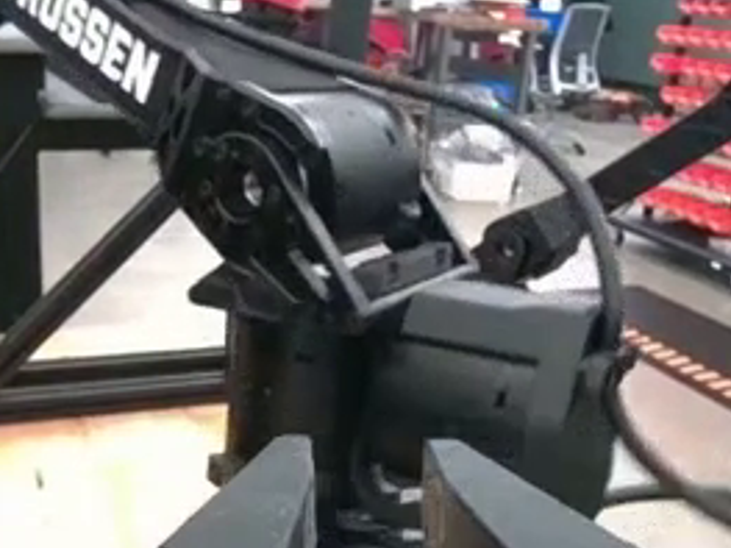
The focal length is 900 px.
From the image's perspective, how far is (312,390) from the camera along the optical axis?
11.34 inches

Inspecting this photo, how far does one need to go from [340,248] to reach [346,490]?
0.257ft

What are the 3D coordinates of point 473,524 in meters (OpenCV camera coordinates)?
(0.010, 0.024, 0.085)

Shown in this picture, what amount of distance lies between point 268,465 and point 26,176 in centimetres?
105.7

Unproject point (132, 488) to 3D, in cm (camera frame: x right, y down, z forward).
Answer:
(-15.0, 13.7, 56.1)

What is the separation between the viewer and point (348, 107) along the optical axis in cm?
30.7

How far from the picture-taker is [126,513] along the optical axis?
53.4 cm

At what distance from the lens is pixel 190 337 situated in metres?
0.752

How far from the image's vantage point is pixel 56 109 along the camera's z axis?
1.072 meters

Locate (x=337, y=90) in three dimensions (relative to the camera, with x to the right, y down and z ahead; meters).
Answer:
(-0.010, -0.063, 0.315)

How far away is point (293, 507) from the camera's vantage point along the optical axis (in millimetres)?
81

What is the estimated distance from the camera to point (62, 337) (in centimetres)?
72.9

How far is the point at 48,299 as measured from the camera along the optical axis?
632 mm

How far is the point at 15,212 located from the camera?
1.067 meters

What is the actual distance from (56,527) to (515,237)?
0.404 metres
